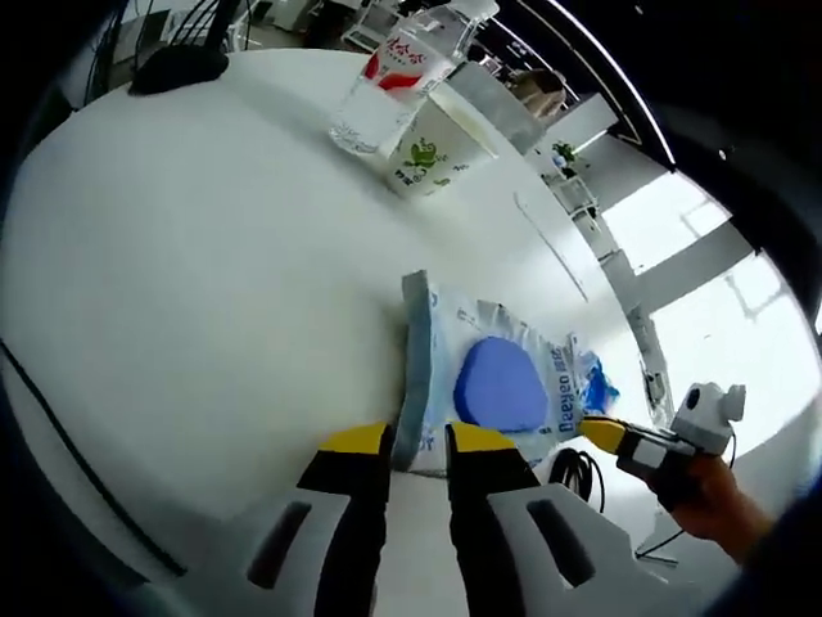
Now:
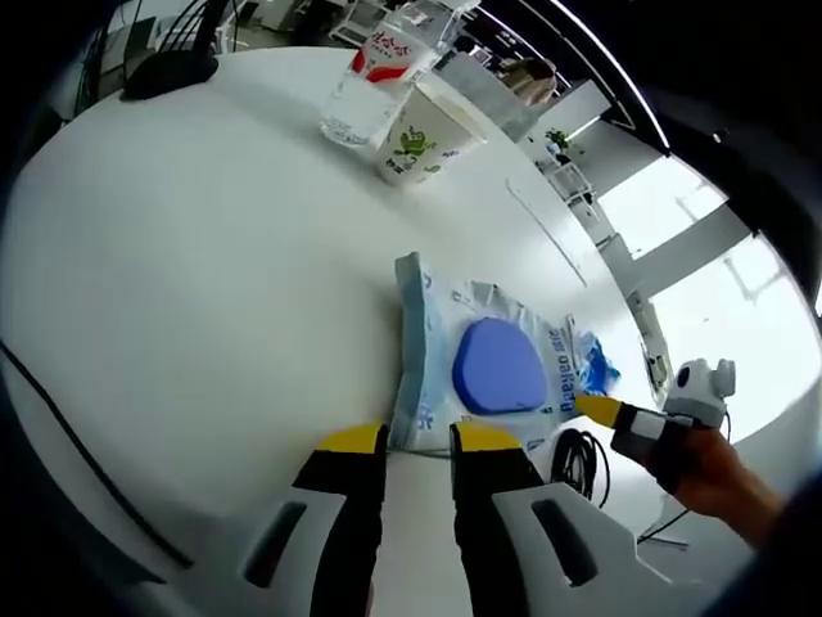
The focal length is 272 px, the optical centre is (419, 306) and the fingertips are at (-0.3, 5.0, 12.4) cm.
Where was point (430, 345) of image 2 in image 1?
[435, 364]
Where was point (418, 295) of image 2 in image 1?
[425, 313]
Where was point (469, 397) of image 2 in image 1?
[470, 418]
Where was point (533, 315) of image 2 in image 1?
[536, 335]
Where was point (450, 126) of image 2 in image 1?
[462, 139]
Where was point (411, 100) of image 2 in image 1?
[423, 111]
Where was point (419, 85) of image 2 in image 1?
[432, 95]
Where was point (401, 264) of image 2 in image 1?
[408, 281]
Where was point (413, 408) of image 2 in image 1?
[416, 429]
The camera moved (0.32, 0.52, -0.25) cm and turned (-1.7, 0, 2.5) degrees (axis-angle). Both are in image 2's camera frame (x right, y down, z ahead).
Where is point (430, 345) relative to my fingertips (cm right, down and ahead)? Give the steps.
In image 1: (435, 364)
Lens distortion: small
With the camera's turn undone = (435, 364) rotated by (1.7, 0, -2.5) degrees = (437, 355)
Disparity in y = 355 - 345 = 10 px
Pixels from centre = 355 - 306 = 49 px
Depth = (focal length * move down - pixels from centre * move ahead) / disparity = (272 * 0.52 - 49 * (-0.25)) / 10 = (141.44 - (-12.25)) / 10 = 153.69 / 10 = 15.4 cm
Right of the camera = (x - centre x) * depth / focal length = (430 - 419) * 15.4 / 272 = 0.6 cm
Down from the camera = (y - centre y) * depth / focal length = (345 - 306) * 15.4 / 272 = 2.2 cm
From the fingertips = (right, down, depth) - fingertips = (0.6, 2.2, 15.4) - (-0.3, 5.0, 12.4) = (0.9, -2.8, 3.0) cm
Would the fingertips close on that exact spot? no
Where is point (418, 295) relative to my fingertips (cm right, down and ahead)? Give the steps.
In image 1: (425, 313)
Lens distortion: small
With the camera's turn undone = (425, 313) rotated by (1.7, 0, -2.5) degrees = (425, 305)
Disparity in y = 305 - 295 = 10 px
Pixels from centre = 305 - 306 = -1 px
Depth = (focal length * move down - pixels from centre * move ahead) / disparity = (272 * 0.52 - (-1) * (-0.25)) / 10 = (141.44 - 0.25) / 10 = 141.19 / 10 = 14.1 cm
Right of the camera = (x - centre x) * depth / focal length = (418 - 419) * 14.1 / 272 = -0.1 cm
Down from the camera = (y - centre y) * depth / focal length = (295 - 306) * 14.1 / 272 = -0.6 cm
From the fingertips = (right, down, depth) - fingertips = (-0.1, -0.6, 14.1) - (-0.3, 5.0, 12.4) = (0.2, -5.6, 1.7) cm
Would the fingertips close on that exact spot? no
